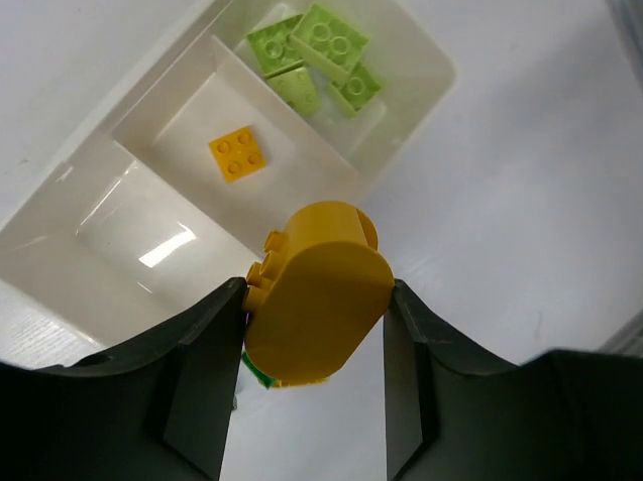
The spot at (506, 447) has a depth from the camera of 4.6 cm.
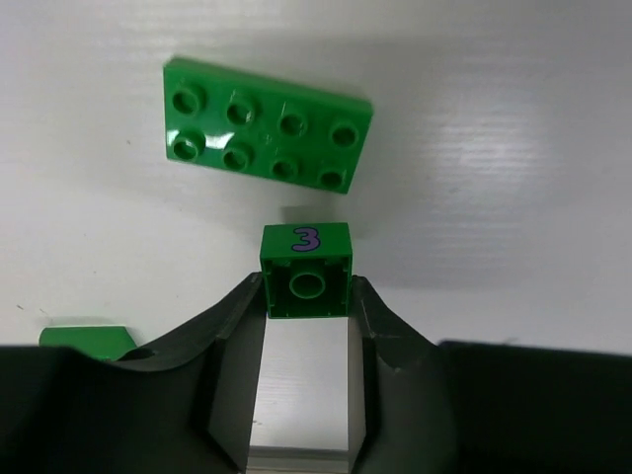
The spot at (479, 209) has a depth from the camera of 14.9 cm.
